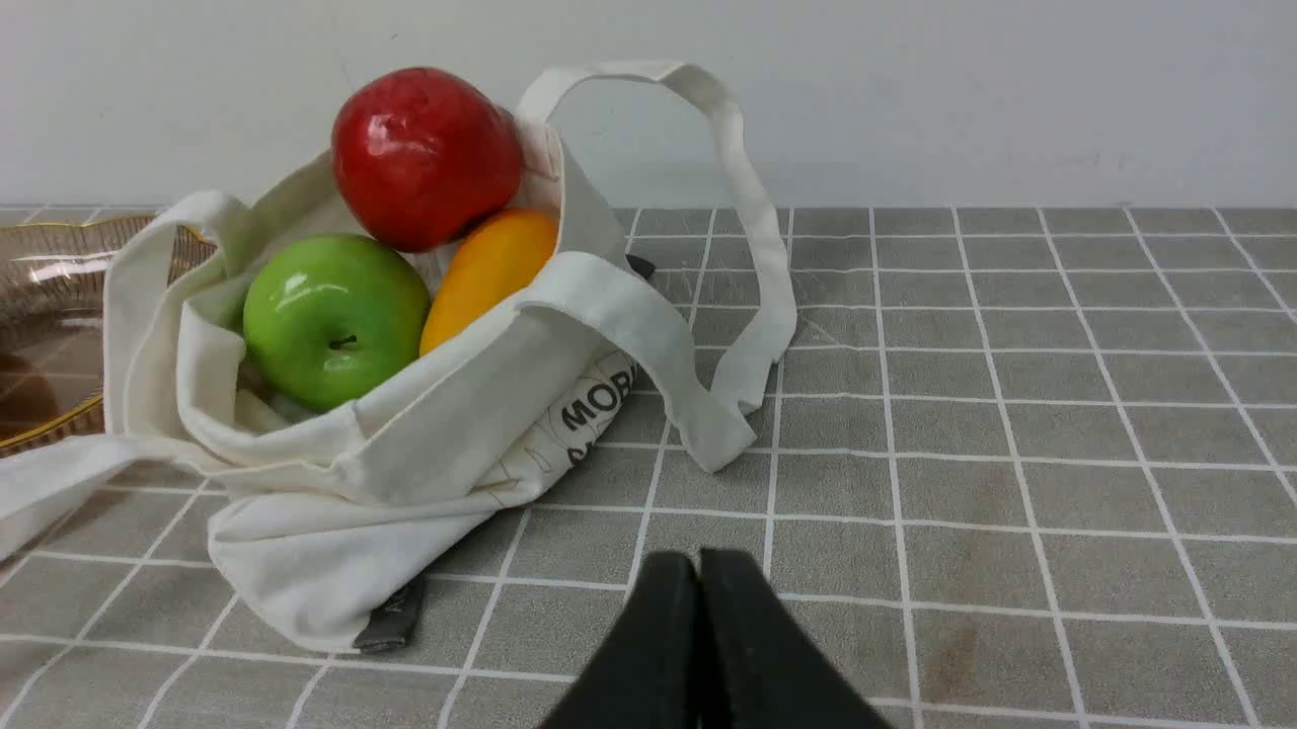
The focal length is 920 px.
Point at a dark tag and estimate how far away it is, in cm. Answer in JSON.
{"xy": [390, 623], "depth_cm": 31.5}
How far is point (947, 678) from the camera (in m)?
0.288
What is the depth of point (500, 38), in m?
0.555
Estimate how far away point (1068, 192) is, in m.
0.555
